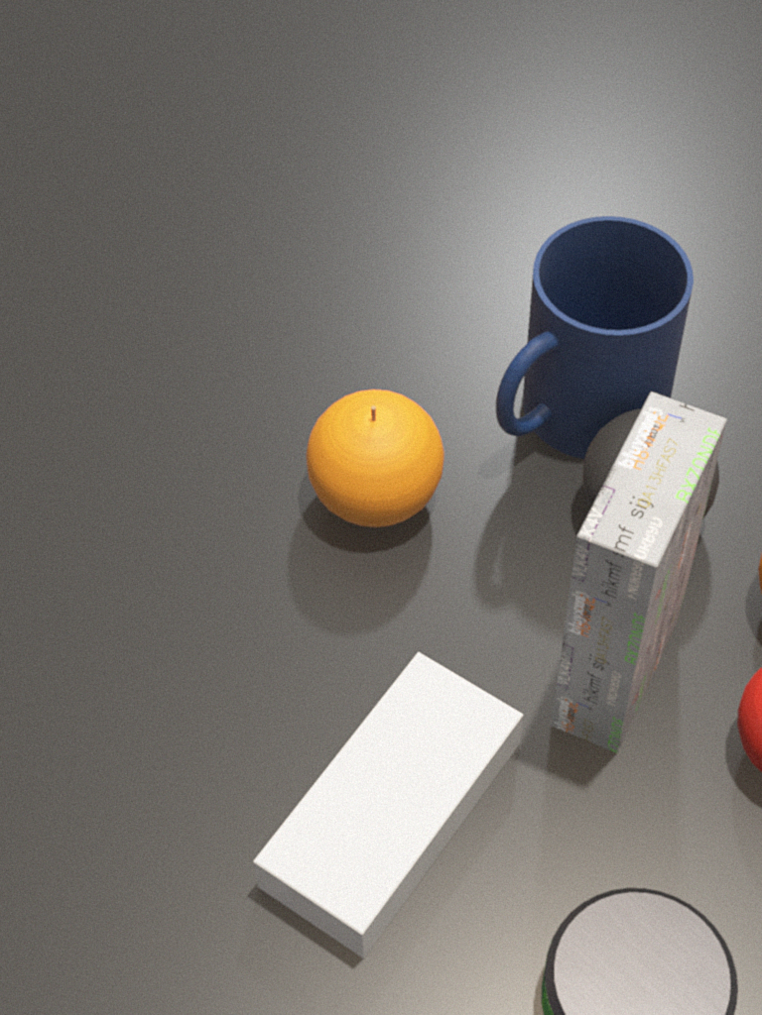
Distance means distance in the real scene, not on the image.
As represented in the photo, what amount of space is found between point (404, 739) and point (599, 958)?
0.14 m

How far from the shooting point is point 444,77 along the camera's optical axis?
1143 millimetres

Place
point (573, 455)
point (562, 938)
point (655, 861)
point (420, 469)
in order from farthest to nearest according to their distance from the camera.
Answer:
1. point (573, 455)
2. point (420, 469)
3. point (655, 861)
4. point (562, 938)

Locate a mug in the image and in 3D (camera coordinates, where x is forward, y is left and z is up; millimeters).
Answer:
[588, 361], at (895, -108, 76)

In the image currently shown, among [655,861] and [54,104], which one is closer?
[655,861]

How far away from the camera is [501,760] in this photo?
84.6 centimetres

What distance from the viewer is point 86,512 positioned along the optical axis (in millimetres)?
948

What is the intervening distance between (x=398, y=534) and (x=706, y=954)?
0.936 feet

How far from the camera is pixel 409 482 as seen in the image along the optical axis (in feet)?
2.94

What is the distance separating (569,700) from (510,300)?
29.0 cm

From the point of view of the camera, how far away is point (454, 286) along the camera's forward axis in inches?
40.86

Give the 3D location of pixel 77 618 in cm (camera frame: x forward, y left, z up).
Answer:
(90.9, 16.0, -5.8)

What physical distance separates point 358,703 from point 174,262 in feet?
1.07

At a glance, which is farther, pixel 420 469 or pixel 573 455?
pixel 573 455

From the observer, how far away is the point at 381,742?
2.721 feet

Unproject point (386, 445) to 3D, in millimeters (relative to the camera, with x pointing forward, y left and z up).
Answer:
(889, -3, 32)

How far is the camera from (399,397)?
91.2 cm

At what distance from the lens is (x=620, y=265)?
946 mm
